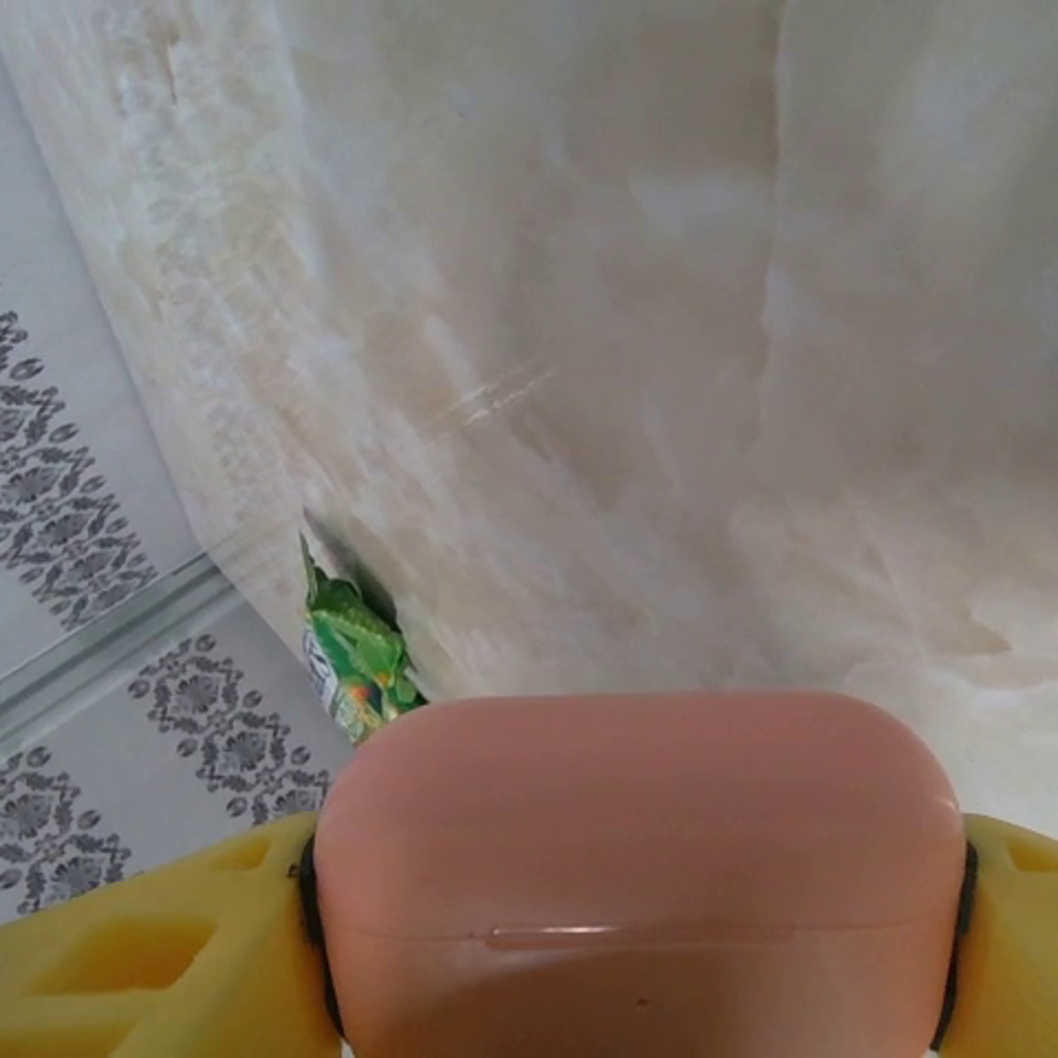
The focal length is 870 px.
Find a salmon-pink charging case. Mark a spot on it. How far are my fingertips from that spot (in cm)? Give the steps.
Where the fingertips would meet: at (641, 865), depth ≈ 9.3 cm
Salmon-pink charging case: at (651, 876), depth ≈ 6.9 cm
Forward = object depth - fingertip depth = 6.9 - 9.3 = -2.4 cm
Right of the fingertips ≈ 0.1 cm
Down from the fingertips ≈ -0.8 cm
Straight-line distance = sqrt(forward^2 + right^2 + down^2) = sqrt((-2.4)^2 + 0.1^2 + (-0.8)^2) = 2.5 cm
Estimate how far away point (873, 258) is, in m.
0.10
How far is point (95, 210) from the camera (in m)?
0.32
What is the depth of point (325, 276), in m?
0.21
